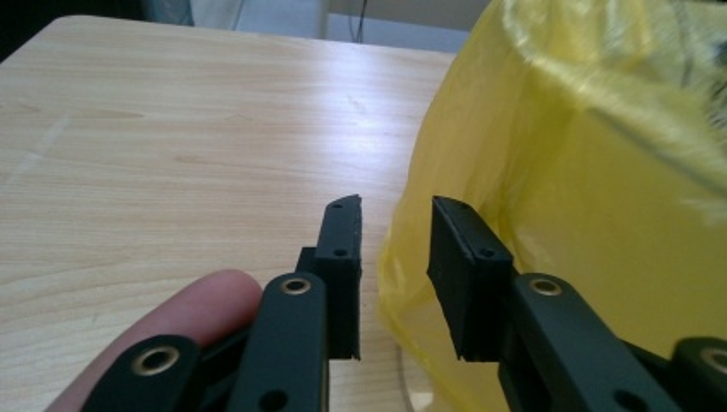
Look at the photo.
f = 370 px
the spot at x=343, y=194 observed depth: 10.5 inches
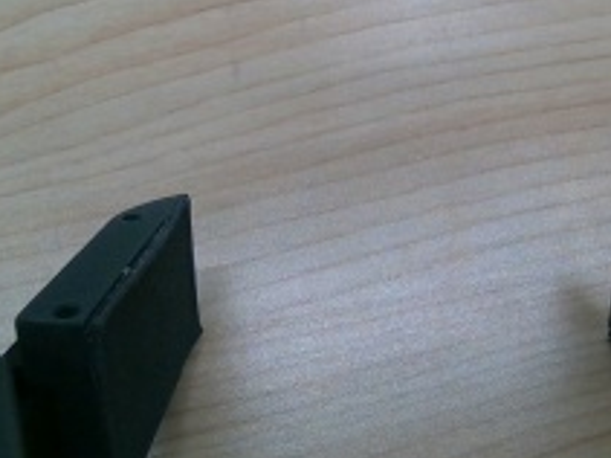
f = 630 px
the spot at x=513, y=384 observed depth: 3.9 inches
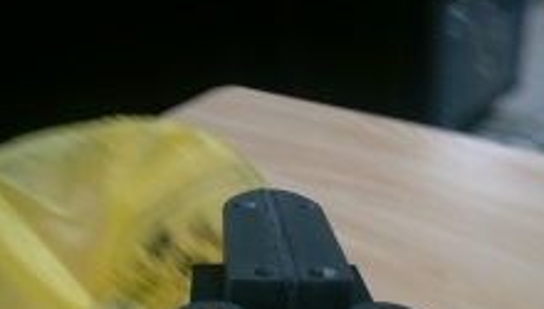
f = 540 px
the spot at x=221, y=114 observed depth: 24.8 inches
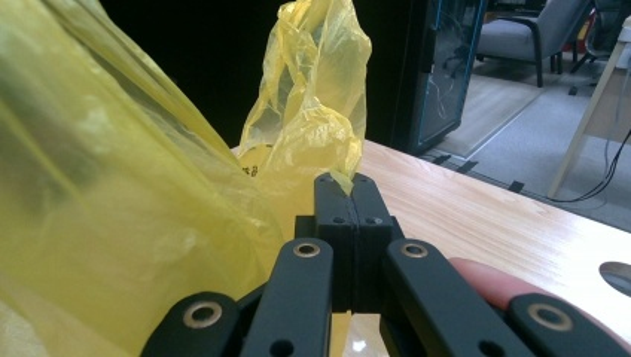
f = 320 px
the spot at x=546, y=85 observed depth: 106.1 inches
